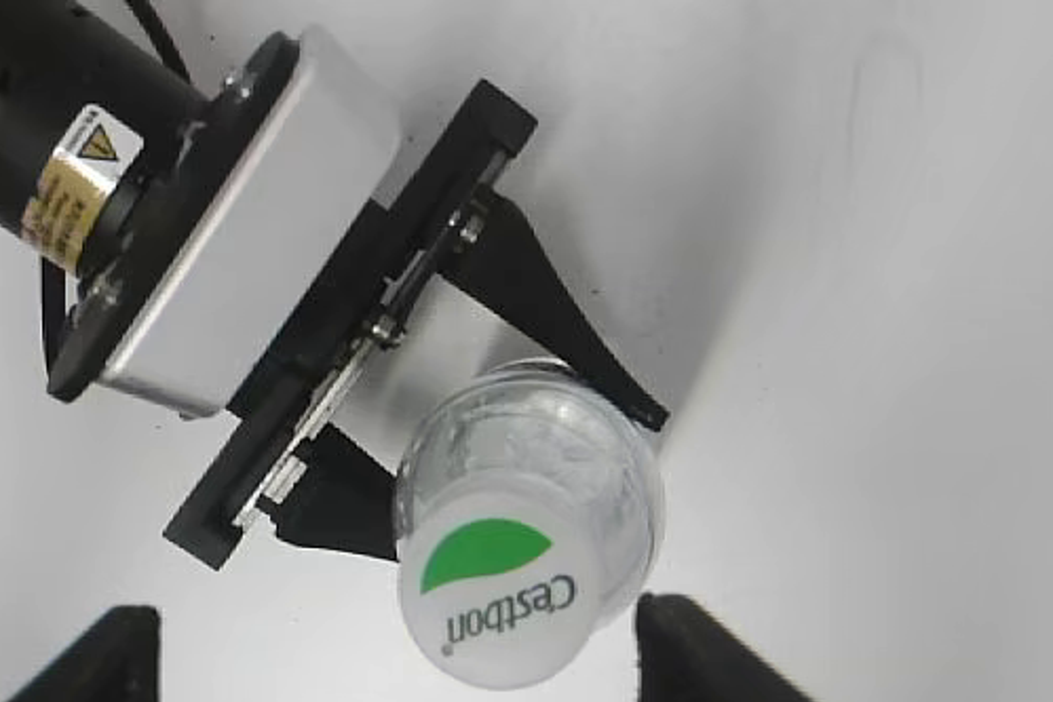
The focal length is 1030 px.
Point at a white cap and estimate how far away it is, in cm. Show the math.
Location: (499, 570)
Edge pixels: (427, 517), (571, 660)
Span in the image = √((571 − 427)² + (660 − 517)²) = 203 px
True span ≈ 3.0 cm
Depth = focal length × true span / span in the image = 1030 × 3.0 / 203 = 15.2 cm
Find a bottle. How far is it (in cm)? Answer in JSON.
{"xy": [526, 496], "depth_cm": 15.2}
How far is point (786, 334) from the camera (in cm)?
30.2
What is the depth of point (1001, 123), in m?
0.280
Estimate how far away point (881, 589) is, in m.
0.310
